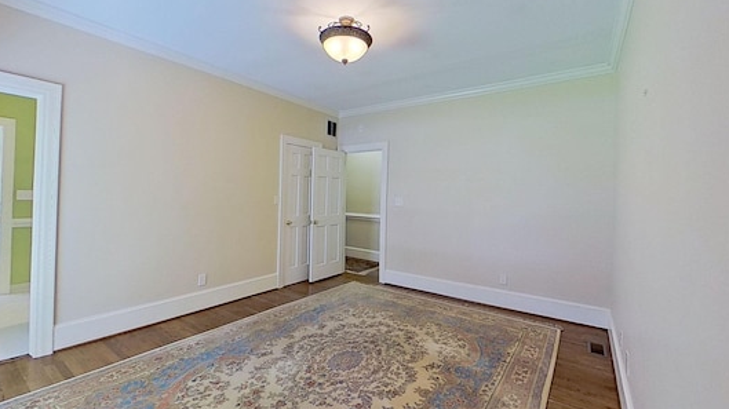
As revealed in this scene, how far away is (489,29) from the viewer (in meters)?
2.74

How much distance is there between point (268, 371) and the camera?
2.43 meters

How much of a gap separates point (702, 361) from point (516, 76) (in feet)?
11.4

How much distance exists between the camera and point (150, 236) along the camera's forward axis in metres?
3.22

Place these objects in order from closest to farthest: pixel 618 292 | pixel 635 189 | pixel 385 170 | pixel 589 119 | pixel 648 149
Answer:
pixel 648 149, pixel 635 189, pixel 618 292, pixel 589 119, pixel 385 170

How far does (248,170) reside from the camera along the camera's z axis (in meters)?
4.11

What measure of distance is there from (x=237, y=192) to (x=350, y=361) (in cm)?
242

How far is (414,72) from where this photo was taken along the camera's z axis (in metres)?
3.67

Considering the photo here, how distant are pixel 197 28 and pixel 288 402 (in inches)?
117

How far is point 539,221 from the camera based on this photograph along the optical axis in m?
3.88

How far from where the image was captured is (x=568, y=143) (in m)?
3.69

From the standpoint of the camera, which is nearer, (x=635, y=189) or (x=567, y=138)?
(x=635, y=189)

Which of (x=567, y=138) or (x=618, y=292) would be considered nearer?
(x=618, y=292)

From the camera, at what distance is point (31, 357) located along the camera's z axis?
2.53 metres

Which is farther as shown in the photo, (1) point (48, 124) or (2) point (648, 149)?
(1) point (48, 124)

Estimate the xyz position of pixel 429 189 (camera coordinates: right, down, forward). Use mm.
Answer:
(873, -223, 4635)

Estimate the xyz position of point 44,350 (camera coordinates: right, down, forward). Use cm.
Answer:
(-252, 114, 256)

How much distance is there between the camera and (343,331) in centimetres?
316

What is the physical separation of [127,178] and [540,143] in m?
4.31

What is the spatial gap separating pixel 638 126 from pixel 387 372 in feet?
7.48

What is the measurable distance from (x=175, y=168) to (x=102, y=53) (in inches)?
46.5

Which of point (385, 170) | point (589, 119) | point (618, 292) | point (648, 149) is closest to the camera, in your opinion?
point (648, 149)

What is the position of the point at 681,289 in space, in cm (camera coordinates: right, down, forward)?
(104, 28, 118)
